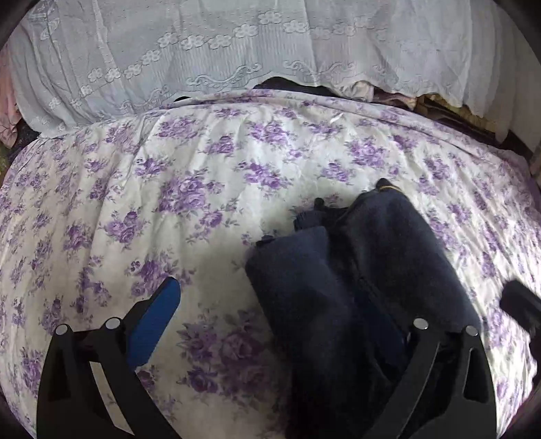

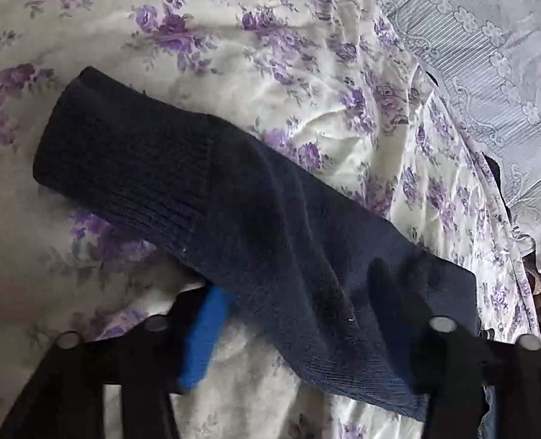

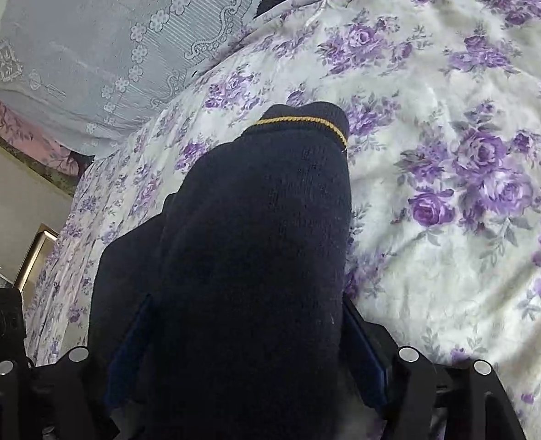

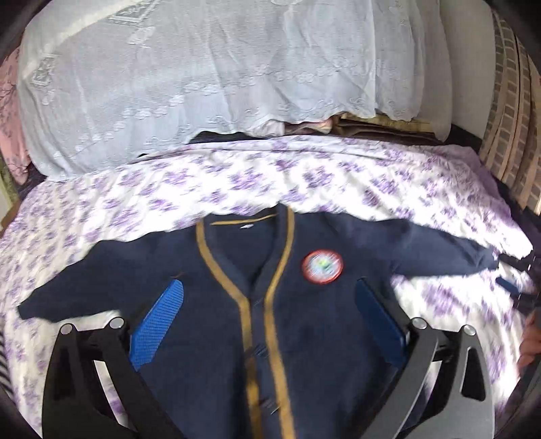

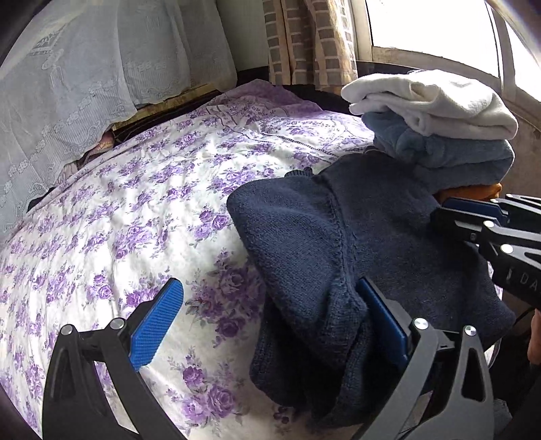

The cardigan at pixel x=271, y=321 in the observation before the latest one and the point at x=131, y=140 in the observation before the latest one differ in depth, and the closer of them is the cardigan at pixel x=271, y=321 in the observation before the latest one.
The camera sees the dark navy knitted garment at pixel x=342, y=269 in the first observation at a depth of 15 centimeters.
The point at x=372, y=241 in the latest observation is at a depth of 12 centimeters.
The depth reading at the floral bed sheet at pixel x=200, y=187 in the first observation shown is 22 centimeters.
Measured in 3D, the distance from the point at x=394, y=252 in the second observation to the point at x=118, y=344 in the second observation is 16 centimeters.
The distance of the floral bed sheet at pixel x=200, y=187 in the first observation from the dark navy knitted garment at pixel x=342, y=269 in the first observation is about 17 centimeters.
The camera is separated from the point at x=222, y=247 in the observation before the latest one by 30 centimeters.
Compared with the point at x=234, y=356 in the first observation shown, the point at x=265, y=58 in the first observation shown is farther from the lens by 26 centimeters.
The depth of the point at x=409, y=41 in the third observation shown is 16 centimeters.
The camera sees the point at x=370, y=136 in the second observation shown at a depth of 23 centimeters.
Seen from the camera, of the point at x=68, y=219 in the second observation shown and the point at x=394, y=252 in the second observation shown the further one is the point at x=394, y=252 in the second observation shown.
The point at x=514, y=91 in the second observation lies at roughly 42 centimeters from the camera.
